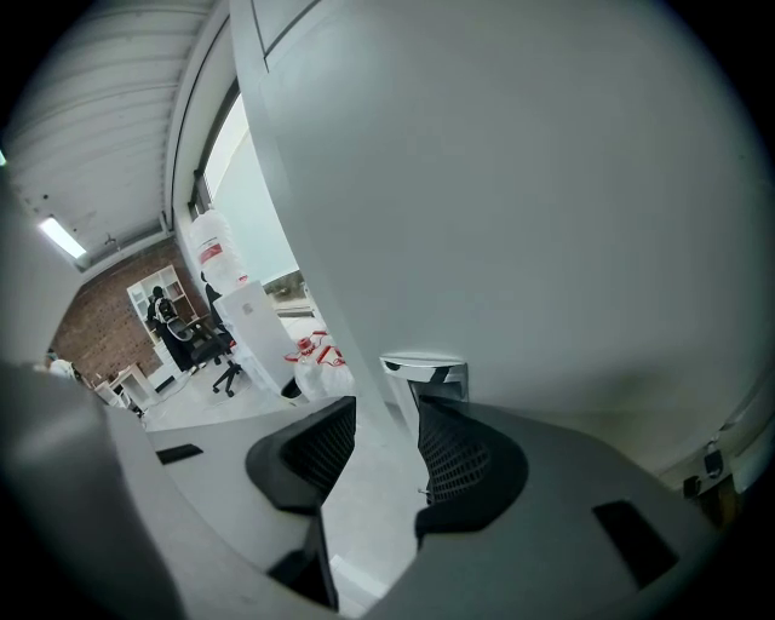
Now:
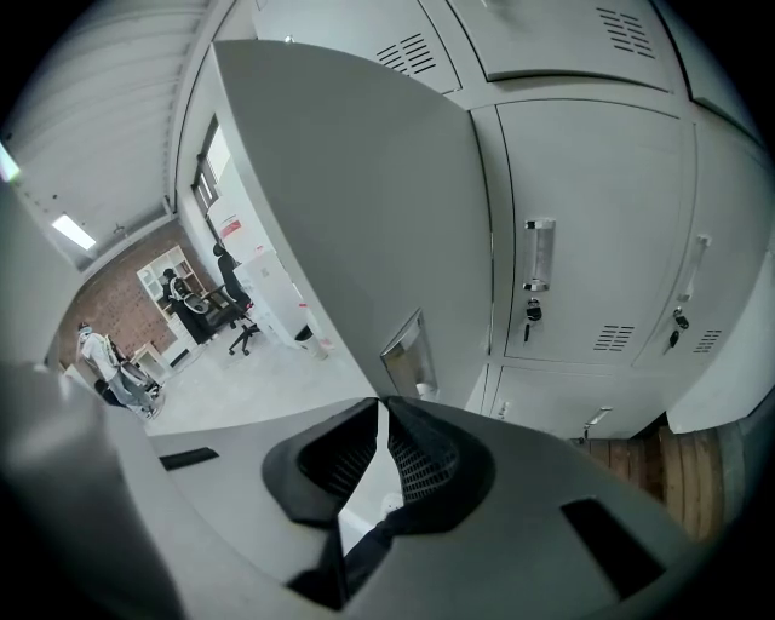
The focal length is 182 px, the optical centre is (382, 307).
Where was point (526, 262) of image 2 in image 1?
out of view
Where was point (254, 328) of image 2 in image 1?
[239, 368]
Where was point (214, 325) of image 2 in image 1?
[196, 359]
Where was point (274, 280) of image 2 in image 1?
[258, 318]
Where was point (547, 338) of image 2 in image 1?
out of view
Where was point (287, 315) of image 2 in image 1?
[272, 362]
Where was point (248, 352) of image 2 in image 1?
[233, 394]
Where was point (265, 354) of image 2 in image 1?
[251, 398]
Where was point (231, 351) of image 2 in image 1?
[216, 389]
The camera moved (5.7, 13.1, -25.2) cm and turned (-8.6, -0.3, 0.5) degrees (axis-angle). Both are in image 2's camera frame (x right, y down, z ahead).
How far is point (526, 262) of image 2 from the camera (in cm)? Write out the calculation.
Same point in image 1: out of view, so can't triangulate
Depth by eye ≈ 21.8 cm
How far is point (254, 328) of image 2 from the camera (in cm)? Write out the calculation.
Same point in image 1: (239, 368)
Lens distortion: too large to triangulate
Depth by eye ≈ 196.8 cm
